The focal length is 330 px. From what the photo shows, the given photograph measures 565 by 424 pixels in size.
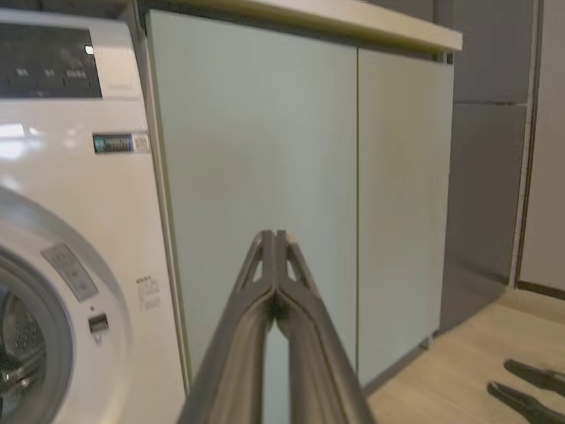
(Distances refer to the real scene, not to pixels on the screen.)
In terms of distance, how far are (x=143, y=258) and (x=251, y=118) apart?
0.248 meters

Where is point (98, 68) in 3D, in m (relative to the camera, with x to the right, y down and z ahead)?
(-0.206, -0.160, 0.354)

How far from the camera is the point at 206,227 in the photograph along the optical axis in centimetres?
47.3

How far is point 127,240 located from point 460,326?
1340 millimetres

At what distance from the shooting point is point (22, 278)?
35.6 centimetres

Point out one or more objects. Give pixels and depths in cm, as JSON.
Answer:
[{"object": "pale green cabinets", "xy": [255, 161], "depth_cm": 50.8}]

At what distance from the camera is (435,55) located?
82.8cm

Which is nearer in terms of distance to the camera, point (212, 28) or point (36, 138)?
point (36, 138)

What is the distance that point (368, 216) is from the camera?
720 mm

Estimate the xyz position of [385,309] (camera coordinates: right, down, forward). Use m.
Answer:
(0.251, 0.238, 0.821)

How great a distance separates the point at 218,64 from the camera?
0.438m

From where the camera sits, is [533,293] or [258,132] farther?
[533,293]

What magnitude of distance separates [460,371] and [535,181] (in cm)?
95.4

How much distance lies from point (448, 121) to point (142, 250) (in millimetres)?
831

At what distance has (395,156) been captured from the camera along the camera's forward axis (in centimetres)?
74.9

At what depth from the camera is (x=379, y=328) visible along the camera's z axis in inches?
32.17

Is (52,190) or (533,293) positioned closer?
(52,190)

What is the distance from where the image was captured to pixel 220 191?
18.81 inches
